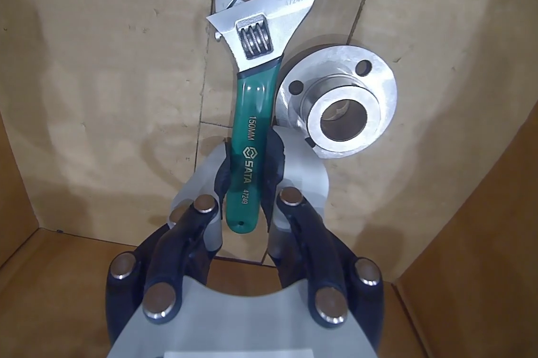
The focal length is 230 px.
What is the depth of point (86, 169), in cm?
14.5
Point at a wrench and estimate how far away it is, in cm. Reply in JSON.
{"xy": [257, 27], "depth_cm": 10.3}
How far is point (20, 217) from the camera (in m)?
0.155
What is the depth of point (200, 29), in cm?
10.8
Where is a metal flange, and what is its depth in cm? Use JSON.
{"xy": [340, 93], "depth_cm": 10.5}
